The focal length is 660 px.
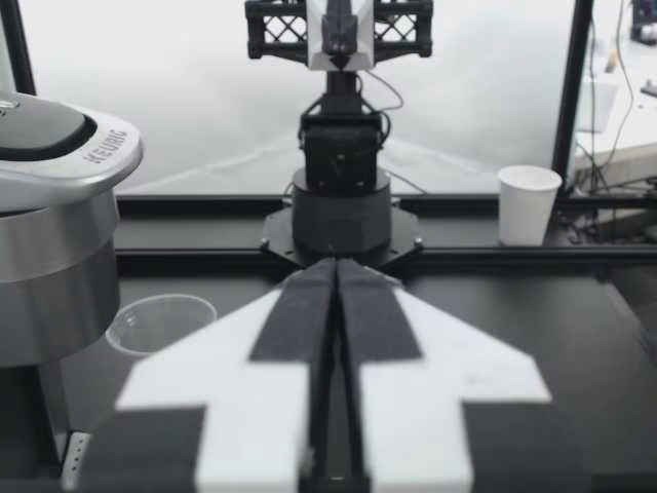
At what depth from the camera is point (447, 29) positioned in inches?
35.39

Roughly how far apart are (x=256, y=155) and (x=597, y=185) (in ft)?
1.66

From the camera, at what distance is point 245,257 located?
30.07 inches

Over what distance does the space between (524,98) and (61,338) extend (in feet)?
2.54

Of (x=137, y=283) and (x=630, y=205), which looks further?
(x=630, y=205)

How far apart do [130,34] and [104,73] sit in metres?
0.07

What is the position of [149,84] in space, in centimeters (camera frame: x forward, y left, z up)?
(92.7, 28.3, 22.4)

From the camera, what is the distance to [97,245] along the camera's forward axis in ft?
1.04

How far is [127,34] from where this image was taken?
0.90m

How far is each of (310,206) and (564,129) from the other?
0.42 m

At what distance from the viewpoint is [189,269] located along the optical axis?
76.1cm

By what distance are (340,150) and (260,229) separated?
21.6cm

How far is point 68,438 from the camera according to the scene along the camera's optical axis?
49.4 centimetres

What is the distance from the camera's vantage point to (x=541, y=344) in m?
0.64

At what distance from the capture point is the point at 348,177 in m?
0.70

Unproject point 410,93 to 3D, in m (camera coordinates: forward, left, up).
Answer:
(0.942, -0.088, 0.214)

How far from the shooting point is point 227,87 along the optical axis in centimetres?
92.6

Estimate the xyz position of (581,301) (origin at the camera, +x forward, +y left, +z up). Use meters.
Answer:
(0.702, -0.249, -0.063)

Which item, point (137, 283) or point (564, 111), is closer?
point (137, 283)

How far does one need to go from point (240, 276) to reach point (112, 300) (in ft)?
1.32

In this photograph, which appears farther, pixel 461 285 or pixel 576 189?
pixel 576 189
